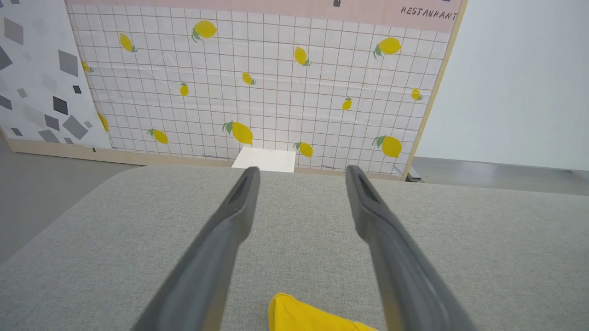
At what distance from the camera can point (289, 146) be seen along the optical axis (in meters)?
0.909

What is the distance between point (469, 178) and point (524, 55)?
583mm

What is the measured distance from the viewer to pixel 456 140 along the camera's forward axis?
104.5 centimetres

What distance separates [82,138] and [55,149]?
0.195 m

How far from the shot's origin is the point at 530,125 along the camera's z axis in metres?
0.987

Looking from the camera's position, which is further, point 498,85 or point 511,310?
point 498,85

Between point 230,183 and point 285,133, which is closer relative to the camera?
point 230,183

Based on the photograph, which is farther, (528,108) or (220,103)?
(528,108)

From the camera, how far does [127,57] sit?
0.765 metres

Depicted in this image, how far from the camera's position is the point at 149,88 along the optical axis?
0.821m

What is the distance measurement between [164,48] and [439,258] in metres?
0.918

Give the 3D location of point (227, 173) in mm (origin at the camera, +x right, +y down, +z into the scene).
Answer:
(-118, 27, 398)

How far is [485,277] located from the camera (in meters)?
0.229

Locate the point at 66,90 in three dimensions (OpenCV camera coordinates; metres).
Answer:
(-0.888, -0.263, 0.840)

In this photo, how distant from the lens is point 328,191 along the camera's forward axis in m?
0.355

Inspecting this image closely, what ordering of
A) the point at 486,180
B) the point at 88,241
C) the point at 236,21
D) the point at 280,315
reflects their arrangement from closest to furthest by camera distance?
1. the point at 280,315
2. the point at 88,241
3. the point at 236,21
4. the point at 486,180

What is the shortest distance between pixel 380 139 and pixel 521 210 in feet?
1.819

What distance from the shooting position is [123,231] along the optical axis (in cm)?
26.3

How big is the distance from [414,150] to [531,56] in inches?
24.13

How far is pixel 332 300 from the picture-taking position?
0.663ft

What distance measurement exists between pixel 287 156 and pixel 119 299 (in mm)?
716

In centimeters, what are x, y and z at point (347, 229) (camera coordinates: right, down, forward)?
(6.8, 9.0, 28.2)

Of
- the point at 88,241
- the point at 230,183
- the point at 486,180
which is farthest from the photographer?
the point at 486,180
